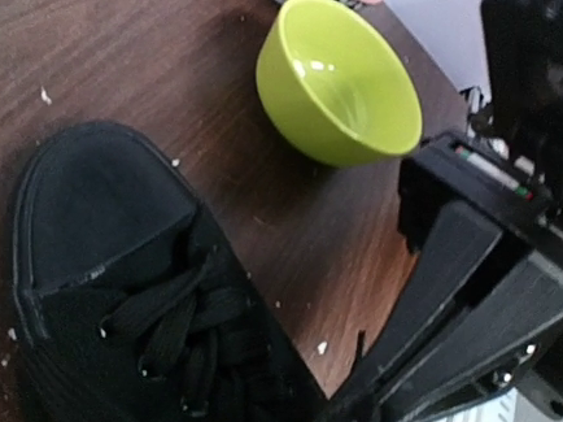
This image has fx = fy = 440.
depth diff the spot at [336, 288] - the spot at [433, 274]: 12.6 centimetres
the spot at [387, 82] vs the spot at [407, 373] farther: The spot at [387, 82]
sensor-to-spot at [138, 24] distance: 22.2 centimetres
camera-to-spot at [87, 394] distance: 11.4 centimetres
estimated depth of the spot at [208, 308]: 13.2 centimetres
